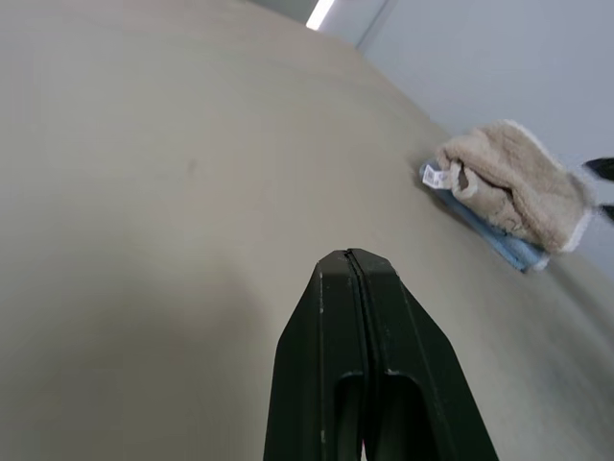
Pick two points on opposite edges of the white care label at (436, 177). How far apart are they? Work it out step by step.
Real size ≈ 2.8 cm
Edges: (423, 174), (450, 182)
Apparent size = sqrt((450 - 423)^2 + (182 - 174)^2) = 28 px
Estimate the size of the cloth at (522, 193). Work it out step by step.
Real size ≈ 14.9 cm
Edges: (463, 135), (576, 246)
Apparent size = sqrt((576 - 463)^2 + (246 - 135)^2) = 158 px
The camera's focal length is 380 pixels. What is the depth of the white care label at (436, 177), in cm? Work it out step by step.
Distance from the camera = focal length * real size / apparent size = 380 * 2.8 / 28 = 38.0 cm
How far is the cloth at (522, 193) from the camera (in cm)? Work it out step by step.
Distance from the camera = focal length * real size / apparent size = 380 * 14.9 / 158 = 35.8 cm
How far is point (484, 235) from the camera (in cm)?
39.6
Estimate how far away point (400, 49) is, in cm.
81.1
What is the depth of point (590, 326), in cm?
39.6
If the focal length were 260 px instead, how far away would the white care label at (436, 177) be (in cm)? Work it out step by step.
Distance from the camera = focal length * real size / apparent size = 260 * 2.8 / 28 = 26.0 cm
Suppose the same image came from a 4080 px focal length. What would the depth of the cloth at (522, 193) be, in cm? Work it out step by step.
Distance from the camera = focal length * real size / apparent size = 4080 * 14.9 / 158 = 384.8 cm
